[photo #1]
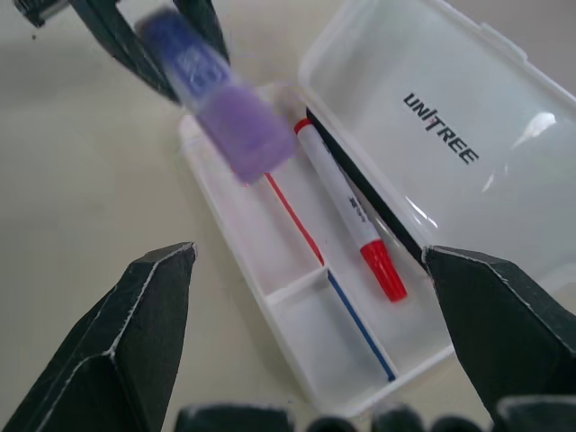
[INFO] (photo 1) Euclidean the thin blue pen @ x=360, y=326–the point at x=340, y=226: 5.8 cm
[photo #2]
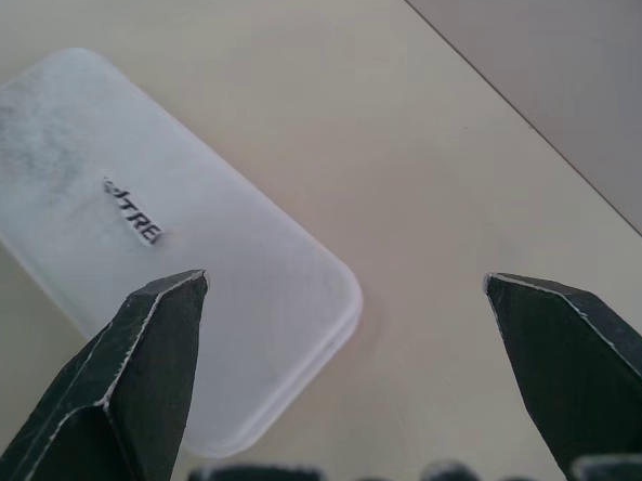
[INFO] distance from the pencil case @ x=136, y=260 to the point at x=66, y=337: 4.2 cm
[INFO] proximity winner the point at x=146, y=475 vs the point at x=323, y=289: the point at x=146, y=475
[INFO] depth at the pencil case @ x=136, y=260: 18.9 cm
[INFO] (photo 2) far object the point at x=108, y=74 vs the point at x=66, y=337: the point at x=108, y=74
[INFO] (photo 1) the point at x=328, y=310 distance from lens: 18.6 cm
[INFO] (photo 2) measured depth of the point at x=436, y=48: 25.7 cm
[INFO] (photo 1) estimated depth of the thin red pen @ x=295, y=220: 21.1 cm
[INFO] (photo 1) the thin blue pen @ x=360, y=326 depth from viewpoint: 17.8 cm
